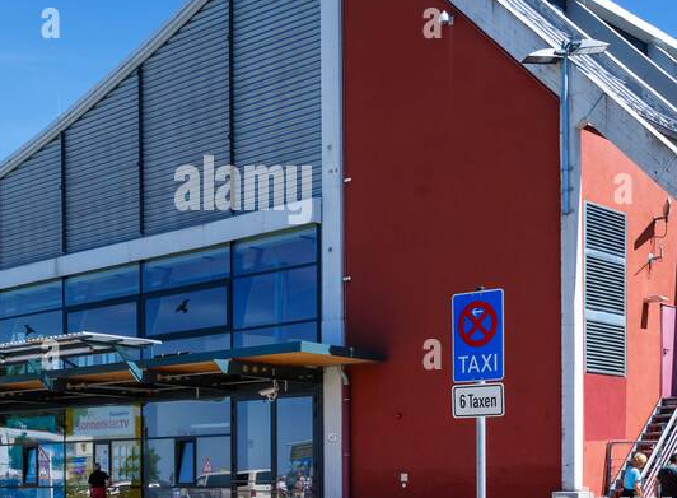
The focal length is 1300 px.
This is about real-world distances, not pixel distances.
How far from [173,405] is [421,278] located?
9.02 meters

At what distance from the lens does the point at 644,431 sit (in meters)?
30.1

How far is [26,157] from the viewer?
1637 inches

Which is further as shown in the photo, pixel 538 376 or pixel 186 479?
pixel 186 479

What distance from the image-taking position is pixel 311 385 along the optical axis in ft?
104

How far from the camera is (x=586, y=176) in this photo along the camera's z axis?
27.9 m

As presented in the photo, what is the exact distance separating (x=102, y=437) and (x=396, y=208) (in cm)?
1251

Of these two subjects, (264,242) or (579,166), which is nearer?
(579,166)

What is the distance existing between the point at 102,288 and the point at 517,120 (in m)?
15.1

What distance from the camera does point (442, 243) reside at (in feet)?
95.9

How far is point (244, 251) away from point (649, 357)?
34.1 feet

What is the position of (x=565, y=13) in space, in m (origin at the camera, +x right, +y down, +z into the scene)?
(6.45, -6.72, 37.67)

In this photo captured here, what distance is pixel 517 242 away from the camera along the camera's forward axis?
27947 mm

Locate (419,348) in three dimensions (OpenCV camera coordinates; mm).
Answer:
(1801, 2228, 29446)

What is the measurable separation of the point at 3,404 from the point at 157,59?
1196cm

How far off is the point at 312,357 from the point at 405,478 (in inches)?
135

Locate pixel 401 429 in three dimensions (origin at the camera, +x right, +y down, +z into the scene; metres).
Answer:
(1.41, 4.09, 29.64)

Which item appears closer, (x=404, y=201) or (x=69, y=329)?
(x=404, y=201)

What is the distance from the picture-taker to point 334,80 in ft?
104

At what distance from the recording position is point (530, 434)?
89.8 feet

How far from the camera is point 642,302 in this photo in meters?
30.5
